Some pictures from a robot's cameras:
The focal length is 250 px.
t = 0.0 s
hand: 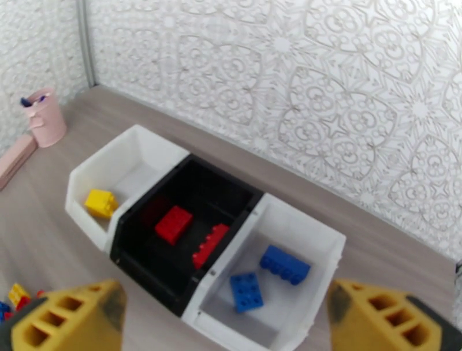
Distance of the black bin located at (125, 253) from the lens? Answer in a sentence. The black bin located at (125, 253) has a depth from the camera of 26.3 cm.
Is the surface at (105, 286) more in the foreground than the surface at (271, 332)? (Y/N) Y.
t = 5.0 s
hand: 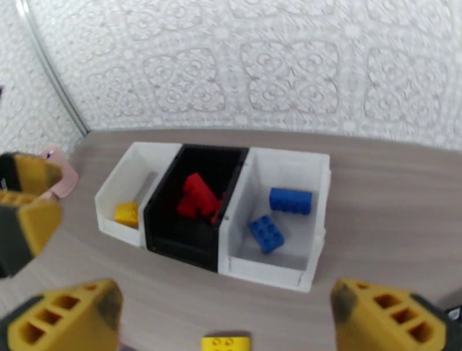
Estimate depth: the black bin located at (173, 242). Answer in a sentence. The distance from the camera to the black bin located at (173, 242) comes out to 32.3 cm.
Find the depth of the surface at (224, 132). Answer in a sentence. Relative to the camera, the surface at (224, 132) sits at a depth of 53.6 cm.
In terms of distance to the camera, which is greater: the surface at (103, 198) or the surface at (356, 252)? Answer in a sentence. When the surface at (103, 198) and the surface at (356, 252) are compared by camera distance, the farther is the surface at (103, 198).
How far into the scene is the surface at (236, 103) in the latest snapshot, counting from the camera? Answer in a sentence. The distance from the camera to the surface at (236, 103) in the latest snapshot comes out to 51.6 cm.
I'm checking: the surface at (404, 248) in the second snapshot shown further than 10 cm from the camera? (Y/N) Y.
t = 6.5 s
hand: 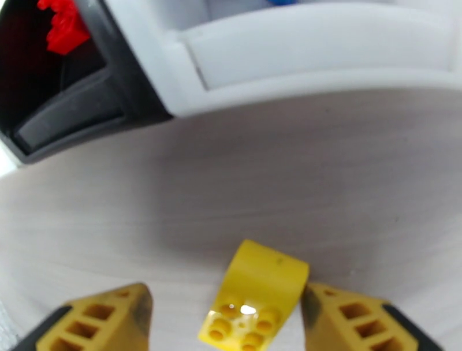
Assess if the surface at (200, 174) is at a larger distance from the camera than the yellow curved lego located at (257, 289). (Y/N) Y.
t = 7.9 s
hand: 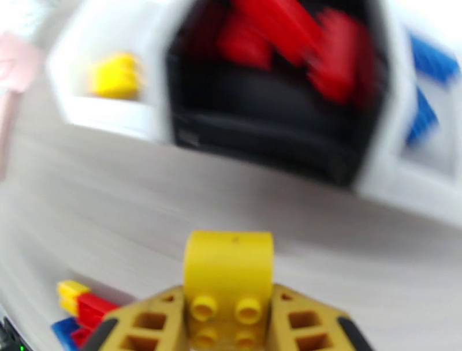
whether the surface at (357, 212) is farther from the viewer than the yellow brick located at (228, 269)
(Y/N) Y.
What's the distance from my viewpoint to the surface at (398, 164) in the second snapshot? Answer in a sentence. Relative to the camera, the surface at (398, 164) in the second snapshot sits at a depth of 36.9 cm.
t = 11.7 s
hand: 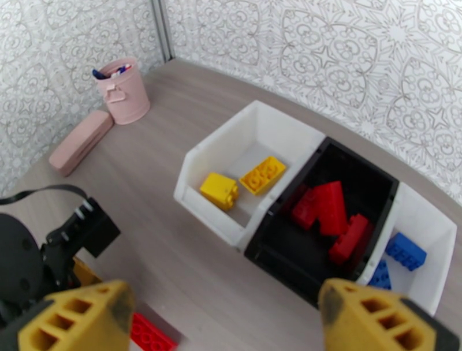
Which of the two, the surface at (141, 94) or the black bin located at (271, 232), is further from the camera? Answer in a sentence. Between the surface at (141, 94) and the black bin located at (271, 232), the more distant from the lens is the surface at (141, 94).
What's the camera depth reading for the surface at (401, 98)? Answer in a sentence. The range from the camera to the surface at (401, 98) is 31.7 cm.
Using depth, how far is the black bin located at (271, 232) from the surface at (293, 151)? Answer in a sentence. The direct distance between the black bin located at (271, 232) and the surface at (293, 151) works out to 13.9 cm.
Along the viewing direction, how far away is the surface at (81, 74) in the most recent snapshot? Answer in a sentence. The distance from the camera to the surface at (81, 74) in the most recent snapshot is 50.3 cm.
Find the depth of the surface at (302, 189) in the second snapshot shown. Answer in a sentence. In camera coordinates, the surface at (302, 189) in the second snapshot shown has a depth of 38.1 cm.
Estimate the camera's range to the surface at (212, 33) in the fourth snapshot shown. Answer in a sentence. The camera is separated from the surface at (212, 33) in the fourth snapshot shown by 14.0 cm.
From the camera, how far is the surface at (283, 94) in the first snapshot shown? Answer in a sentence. The surface at (283, 94) in the first snapshot shown has a depth from the camera of 39.0 cm.
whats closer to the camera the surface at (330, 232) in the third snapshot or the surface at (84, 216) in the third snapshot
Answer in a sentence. Looking at the surface at (330, 232) in the third snapshot and the surface at (84, 216) in the third snapshot, the camera sits closer to the surface at (330, 232) in the third snapshot.
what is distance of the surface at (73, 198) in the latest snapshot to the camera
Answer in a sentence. The surface at (73, 198) in the latest snapshot sits 36.4 cm from the camera.
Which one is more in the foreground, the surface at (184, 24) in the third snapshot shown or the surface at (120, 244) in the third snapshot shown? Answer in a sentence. Between the surface at (184, 24) in the third snapshot shown and the surface at (120, 244) in the third snapshot shown, the one that comes first in depth is the surface at (184, 24) in the third snapshot shown.
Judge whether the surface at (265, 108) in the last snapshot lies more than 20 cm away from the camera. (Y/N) Y.
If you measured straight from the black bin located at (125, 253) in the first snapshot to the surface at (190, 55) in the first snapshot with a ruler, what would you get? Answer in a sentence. The direct distance between the black bin located at (125, 253) in the first snapshot and the surface at (190, 55) in the first snapshot works out to 38.4 cm.
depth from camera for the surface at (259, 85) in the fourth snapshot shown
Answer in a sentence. The camera sees the surface at (259, 85) in the fourth snapshot shown at a depth of 17.6 cm.
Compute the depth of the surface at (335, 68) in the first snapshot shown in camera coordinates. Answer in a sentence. The camera is separated from the surface at (335, 68) in the first snapshot shown by 31.0 cm.
